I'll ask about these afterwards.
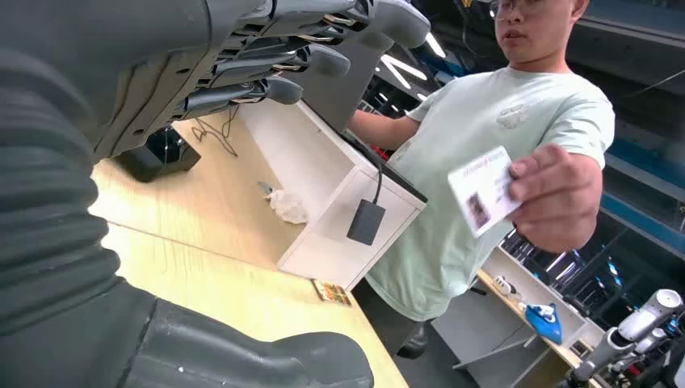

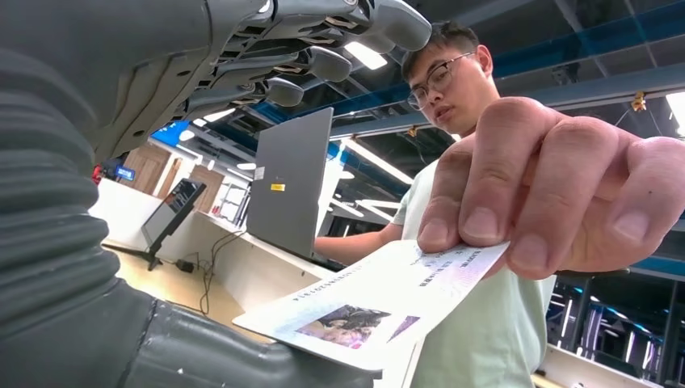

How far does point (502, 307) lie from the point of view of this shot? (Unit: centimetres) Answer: 64.1
